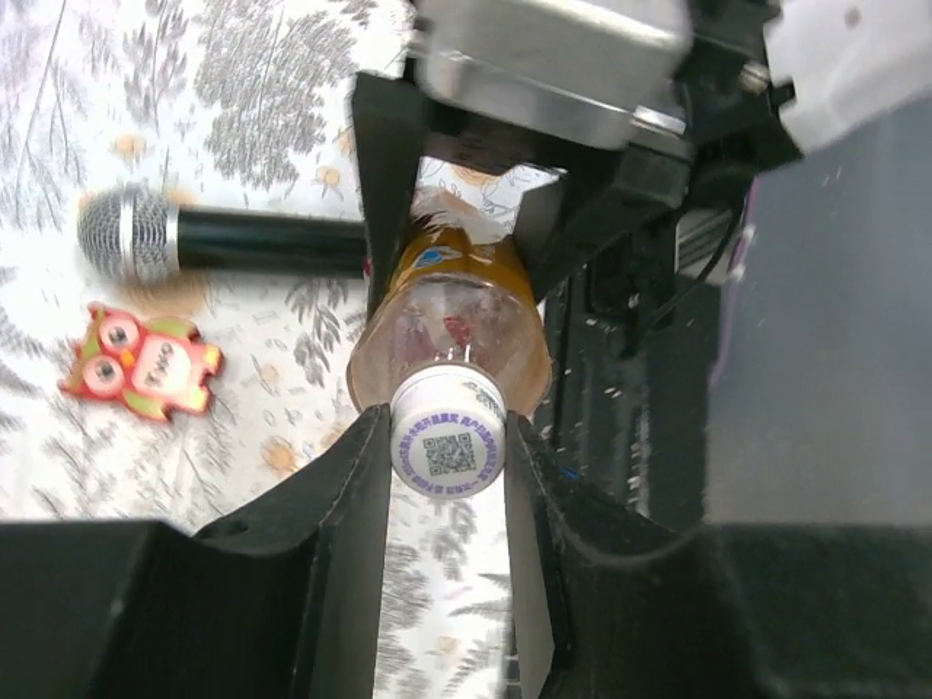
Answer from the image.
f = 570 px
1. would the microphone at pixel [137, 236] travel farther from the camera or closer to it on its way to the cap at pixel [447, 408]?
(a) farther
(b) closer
(b) closer
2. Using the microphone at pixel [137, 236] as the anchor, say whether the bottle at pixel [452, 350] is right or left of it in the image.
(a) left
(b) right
(b) right
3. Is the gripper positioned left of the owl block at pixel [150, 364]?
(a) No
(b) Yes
(a) No
